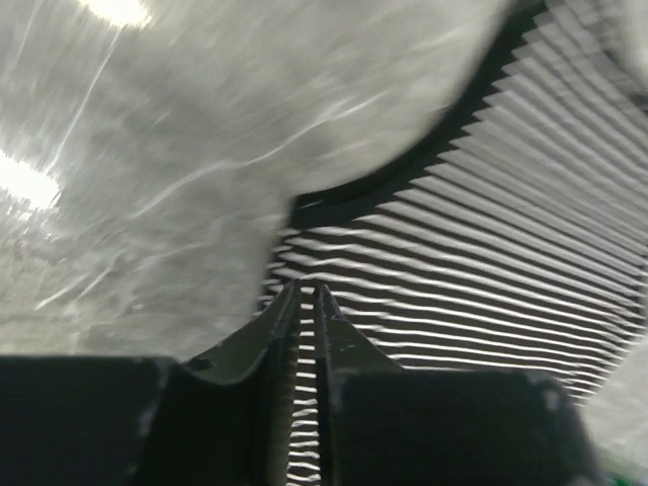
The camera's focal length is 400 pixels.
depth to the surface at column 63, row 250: 16 centimeters.
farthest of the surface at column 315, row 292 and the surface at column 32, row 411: The surface at column 315, row 292.
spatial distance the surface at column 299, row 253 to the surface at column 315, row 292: 2 centimeters.
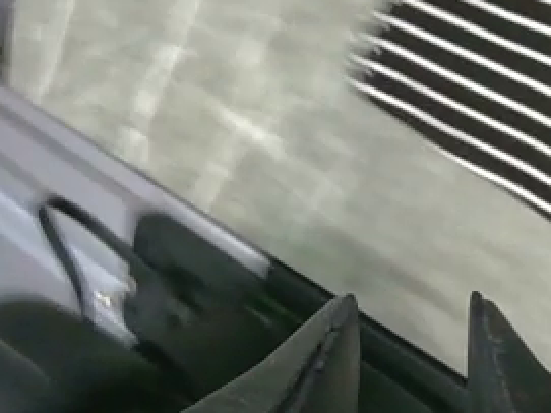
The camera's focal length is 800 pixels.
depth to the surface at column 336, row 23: 33 centimeters.
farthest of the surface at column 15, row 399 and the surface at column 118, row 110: The surface at column 118, row 110.
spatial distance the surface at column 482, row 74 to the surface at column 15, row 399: 19 centimeters.
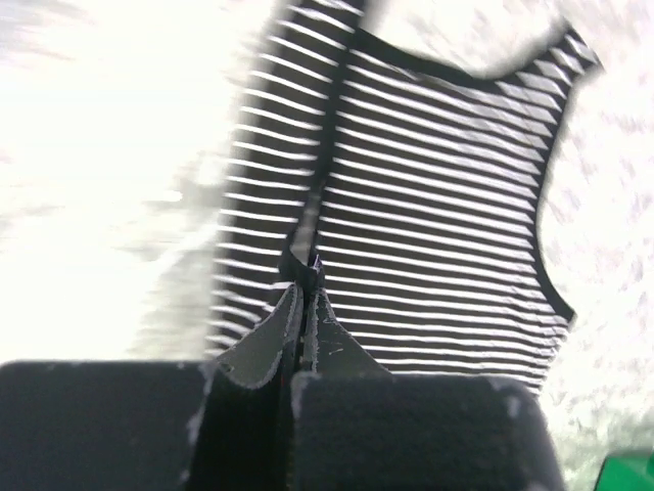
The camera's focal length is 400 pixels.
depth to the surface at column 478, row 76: 28 centimeters.
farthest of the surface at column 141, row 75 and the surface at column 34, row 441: The surface at column 141, row 75.
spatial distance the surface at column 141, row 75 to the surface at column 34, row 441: 23 centimeters.
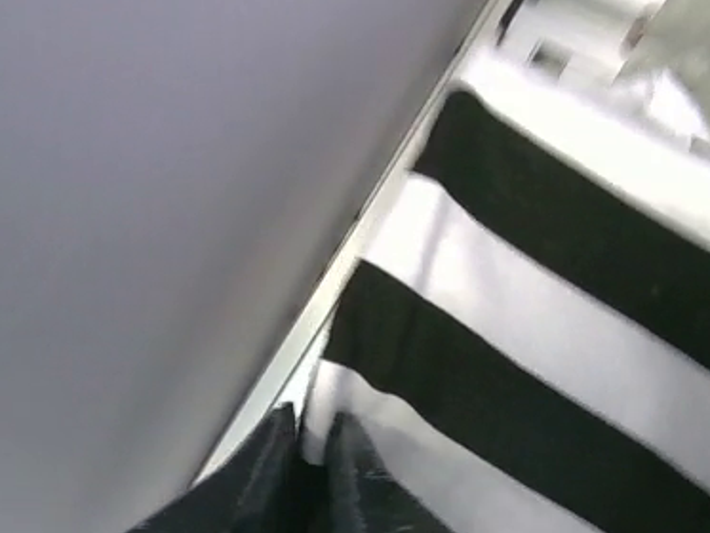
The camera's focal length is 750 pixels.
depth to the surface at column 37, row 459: 16 centimeters.
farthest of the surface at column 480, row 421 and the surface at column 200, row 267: The surface at column 200, row 267.
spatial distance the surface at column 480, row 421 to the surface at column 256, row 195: 7 centimeters.
